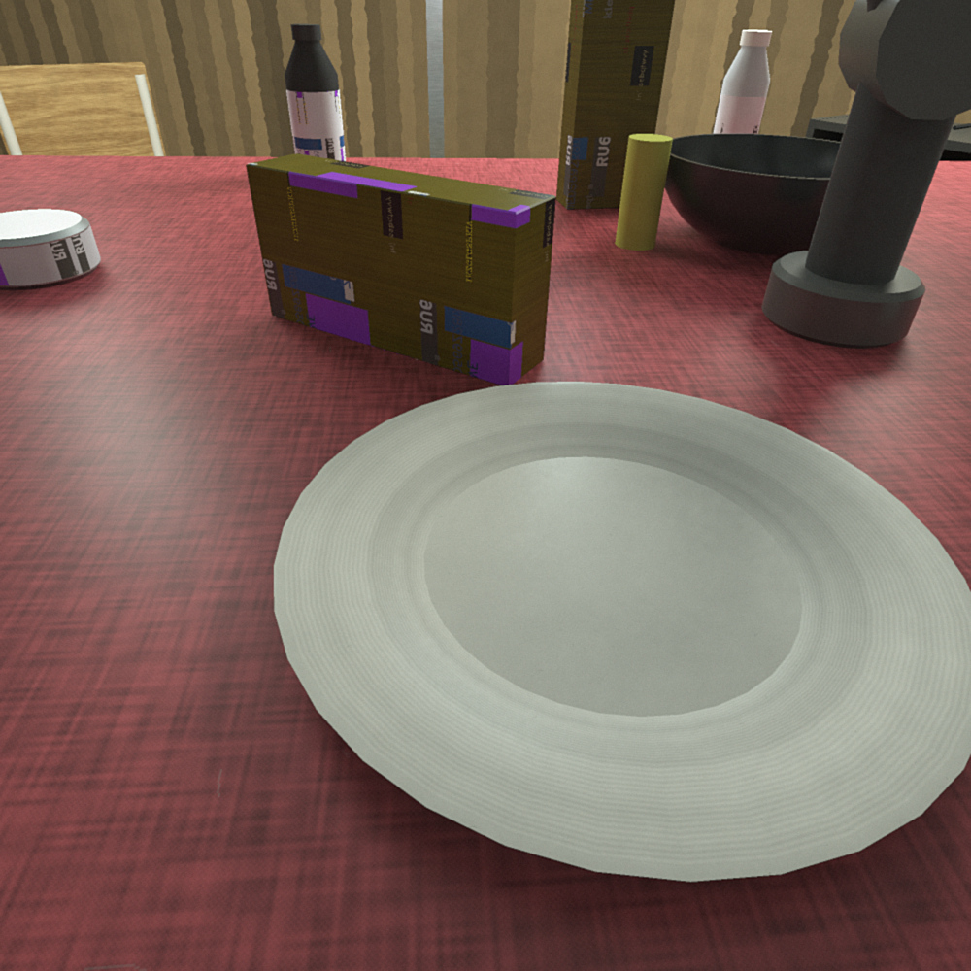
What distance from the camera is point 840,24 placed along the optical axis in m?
2.426

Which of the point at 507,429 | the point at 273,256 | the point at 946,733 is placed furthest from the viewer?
the point at 273,256

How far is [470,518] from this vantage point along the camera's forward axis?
10.64 inches

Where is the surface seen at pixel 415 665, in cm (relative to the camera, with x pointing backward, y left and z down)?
(-20.3, 2.1, 5.4)

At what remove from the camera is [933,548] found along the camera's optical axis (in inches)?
9.54

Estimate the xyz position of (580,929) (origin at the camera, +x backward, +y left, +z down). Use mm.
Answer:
(-155, -22, 102)

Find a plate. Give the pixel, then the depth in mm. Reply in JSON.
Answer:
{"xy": [629, 630], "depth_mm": 224}

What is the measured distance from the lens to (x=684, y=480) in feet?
0.966

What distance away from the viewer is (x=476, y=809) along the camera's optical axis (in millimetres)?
162

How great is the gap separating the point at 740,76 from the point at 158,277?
0.638 meters

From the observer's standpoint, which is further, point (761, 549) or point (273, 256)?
point (273, 256)

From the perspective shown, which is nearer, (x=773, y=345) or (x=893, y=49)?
(x=893, y=49)

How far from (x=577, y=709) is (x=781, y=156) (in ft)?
2.089

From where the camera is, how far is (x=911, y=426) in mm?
343

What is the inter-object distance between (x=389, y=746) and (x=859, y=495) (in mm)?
208

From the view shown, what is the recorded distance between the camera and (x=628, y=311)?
18.20 inches

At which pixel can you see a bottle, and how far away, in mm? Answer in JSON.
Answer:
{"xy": [314, 96], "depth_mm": 714}

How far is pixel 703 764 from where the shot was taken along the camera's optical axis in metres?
0.178

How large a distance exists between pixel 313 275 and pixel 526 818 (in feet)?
1.108
